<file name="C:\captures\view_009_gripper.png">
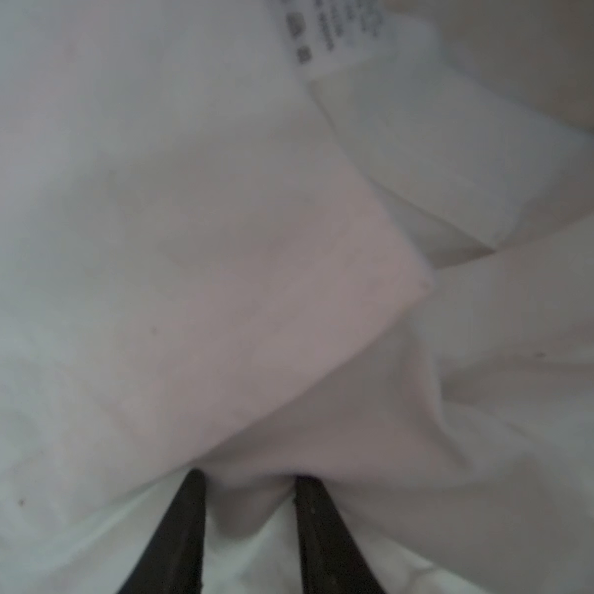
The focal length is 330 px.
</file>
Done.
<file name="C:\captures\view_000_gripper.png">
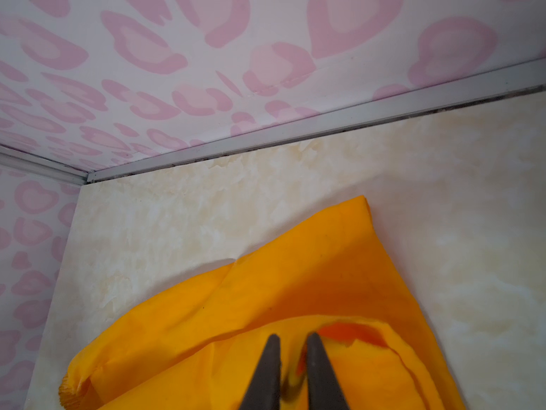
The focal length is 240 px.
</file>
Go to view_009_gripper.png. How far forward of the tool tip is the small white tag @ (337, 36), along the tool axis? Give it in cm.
3.1 cm
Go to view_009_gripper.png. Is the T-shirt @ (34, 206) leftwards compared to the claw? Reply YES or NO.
YES
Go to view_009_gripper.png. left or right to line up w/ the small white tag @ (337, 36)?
right
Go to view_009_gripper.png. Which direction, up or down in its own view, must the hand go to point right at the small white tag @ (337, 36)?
up
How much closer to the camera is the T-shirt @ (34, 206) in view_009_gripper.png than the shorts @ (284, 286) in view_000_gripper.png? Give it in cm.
14.0 cm
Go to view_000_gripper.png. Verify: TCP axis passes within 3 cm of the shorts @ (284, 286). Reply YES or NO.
NO
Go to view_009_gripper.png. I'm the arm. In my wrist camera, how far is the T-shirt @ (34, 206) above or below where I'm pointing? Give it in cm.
up 6.9 cm
